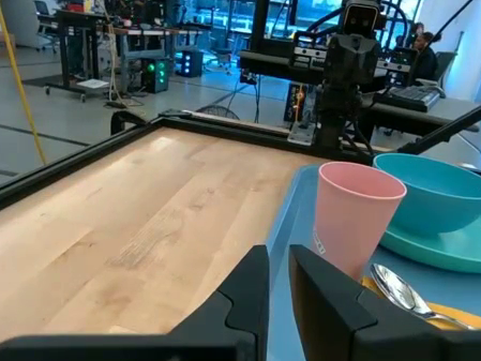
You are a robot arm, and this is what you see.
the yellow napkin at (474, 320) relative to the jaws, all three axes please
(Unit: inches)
8.2 inches right, 6.6 inches down and 6.7 inches forward to reach the yellow napkin.
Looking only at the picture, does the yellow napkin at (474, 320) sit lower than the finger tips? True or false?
True.
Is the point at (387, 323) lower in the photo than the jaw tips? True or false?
True.
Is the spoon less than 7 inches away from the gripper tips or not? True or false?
False.
